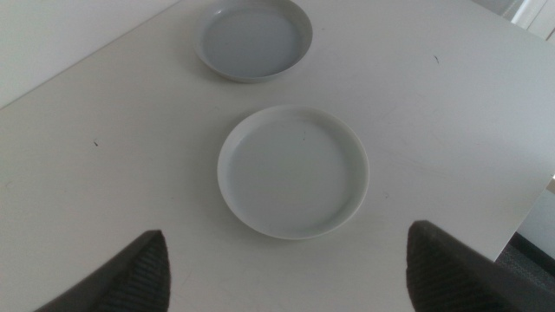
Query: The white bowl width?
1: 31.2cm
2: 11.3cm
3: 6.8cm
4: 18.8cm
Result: 4
